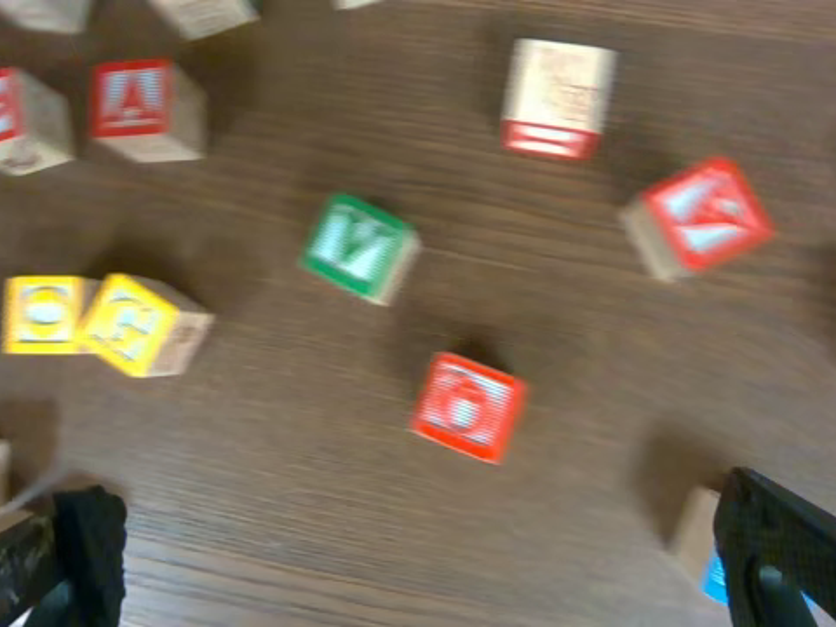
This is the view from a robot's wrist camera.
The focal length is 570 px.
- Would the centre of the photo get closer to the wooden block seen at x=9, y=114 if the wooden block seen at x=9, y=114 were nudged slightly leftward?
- no
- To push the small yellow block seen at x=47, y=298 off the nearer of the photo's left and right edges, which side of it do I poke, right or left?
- right
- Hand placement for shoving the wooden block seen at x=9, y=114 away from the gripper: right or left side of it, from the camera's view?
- right
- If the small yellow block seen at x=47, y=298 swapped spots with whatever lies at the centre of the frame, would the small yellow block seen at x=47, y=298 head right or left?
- right
